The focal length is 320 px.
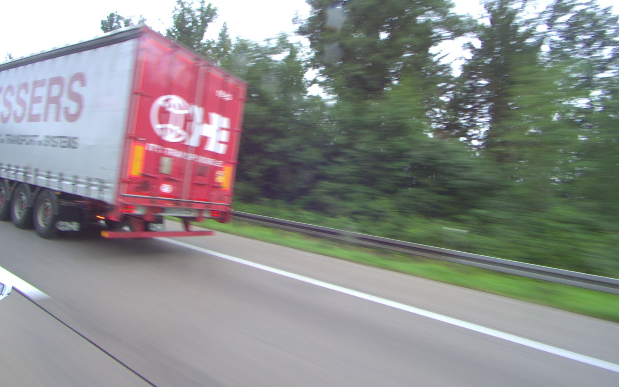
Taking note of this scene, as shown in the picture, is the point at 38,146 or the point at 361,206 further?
the point at 361,206

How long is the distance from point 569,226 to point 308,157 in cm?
1053

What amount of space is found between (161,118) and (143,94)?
1.37 ft

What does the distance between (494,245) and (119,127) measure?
38.4 feet

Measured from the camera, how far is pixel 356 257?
9216 mm

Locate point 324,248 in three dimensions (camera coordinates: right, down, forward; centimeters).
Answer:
(44, 142, 1020)

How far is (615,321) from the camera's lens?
20.3ft

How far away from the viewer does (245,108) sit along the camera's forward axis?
259 inches

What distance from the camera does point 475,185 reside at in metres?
14.0

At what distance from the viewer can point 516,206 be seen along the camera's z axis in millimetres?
13378

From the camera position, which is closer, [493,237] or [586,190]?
[493,237]

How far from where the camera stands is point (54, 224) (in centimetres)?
647

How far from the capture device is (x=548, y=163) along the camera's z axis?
1183 cm

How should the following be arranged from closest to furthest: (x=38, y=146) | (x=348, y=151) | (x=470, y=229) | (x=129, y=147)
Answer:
1. (x=129, y=147)
2. (x=38, y=146)
3. (x=470, y=229)
4. (x=348, y=151)

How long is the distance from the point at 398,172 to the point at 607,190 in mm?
8307

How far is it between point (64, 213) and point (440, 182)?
13319 mm

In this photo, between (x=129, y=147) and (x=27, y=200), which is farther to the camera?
(x=27, y=200)

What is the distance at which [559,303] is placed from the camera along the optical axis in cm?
681

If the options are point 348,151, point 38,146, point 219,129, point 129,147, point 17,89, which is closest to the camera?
point 129,147

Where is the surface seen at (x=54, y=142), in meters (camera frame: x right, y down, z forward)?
(-5.18, -1.16, 6.42)

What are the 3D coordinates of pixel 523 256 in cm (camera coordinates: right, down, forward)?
(707, 174, 1057)

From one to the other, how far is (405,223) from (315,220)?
190 inches

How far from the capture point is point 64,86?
21.4 ft
